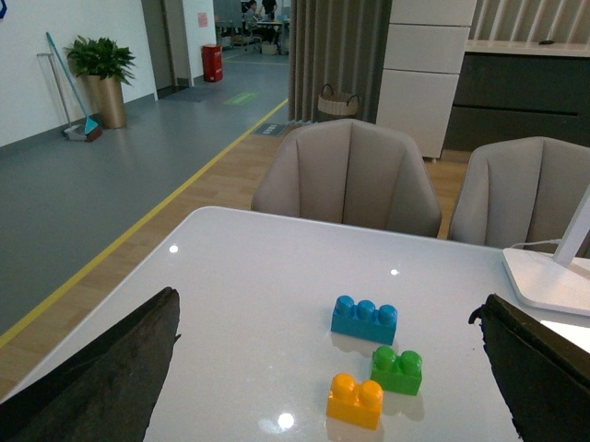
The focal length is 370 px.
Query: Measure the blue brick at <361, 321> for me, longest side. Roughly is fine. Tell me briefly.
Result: close to 9 cm
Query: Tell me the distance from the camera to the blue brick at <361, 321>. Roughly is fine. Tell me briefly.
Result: Around 54 cm.
